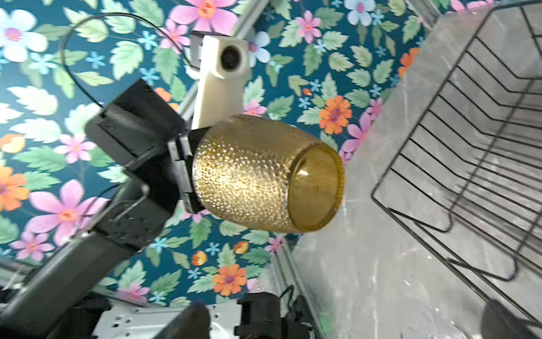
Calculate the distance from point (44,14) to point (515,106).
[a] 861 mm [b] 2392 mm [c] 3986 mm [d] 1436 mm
a
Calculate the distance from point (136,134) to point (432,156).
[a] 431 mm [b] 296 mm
a
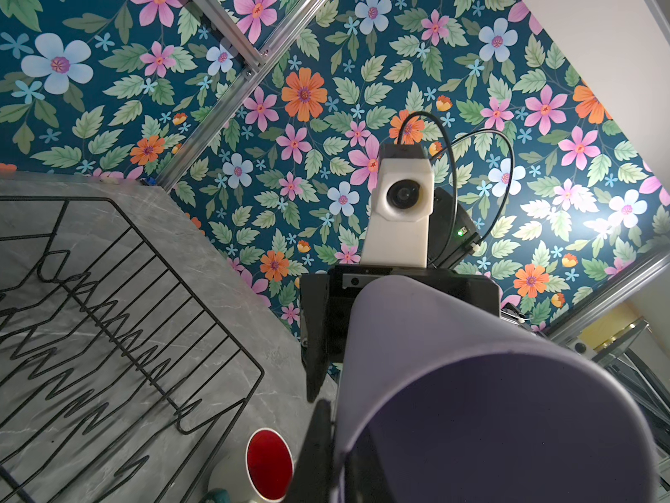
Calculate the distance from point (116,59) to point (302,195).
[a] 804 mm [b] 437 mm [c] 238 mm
b
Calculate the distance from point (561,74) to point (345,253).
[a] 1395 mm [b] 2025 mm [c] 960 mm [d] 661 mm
d
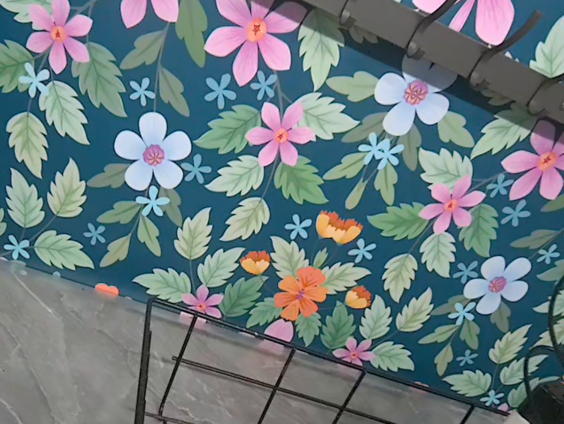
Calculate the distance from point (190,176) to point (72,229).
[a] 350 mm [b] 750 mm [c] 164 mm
c
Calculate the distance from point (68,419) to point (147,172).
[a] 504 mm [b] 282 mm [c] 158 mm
b
